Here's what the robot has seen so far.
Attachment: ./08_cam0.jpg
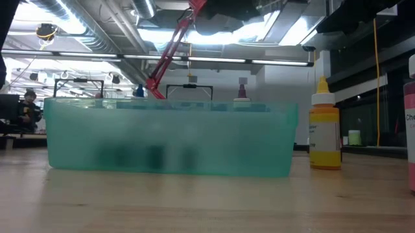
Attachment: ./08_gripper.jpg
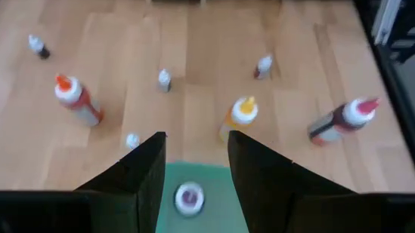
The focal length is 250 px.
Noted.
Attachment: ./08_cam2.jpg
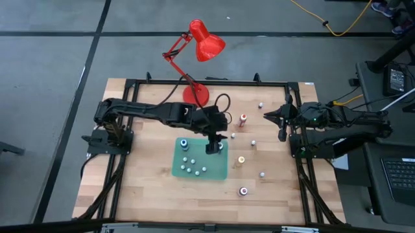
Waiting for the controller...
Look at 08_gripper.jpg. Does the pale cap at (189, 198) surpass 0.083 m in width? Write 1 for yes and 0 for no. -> 0
